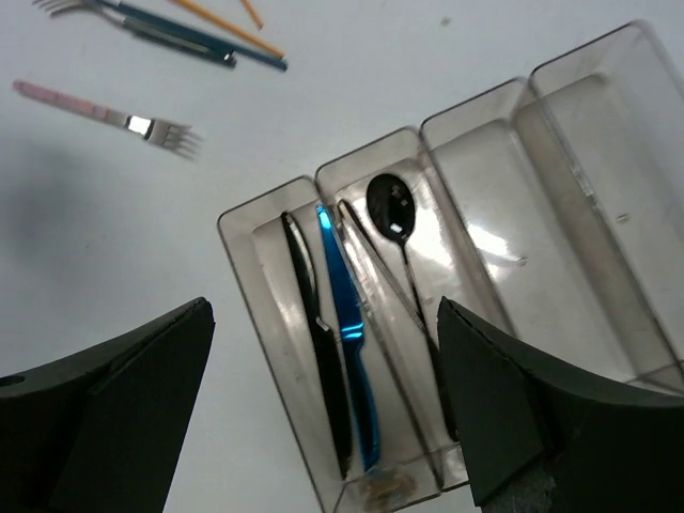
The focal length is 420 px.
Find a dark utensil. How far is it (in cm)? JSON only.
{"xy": [328, 362], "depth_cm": 33.6}
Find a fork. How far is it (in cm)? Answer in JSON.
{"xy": [169, 136], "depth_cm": 38.4}
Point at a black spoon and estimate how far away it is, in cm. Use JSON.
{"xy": [390, 203], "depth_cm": 32.8}
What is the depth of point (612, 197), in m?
0.31
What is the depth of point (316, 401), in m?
0.34
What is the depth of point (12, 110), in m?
0.42
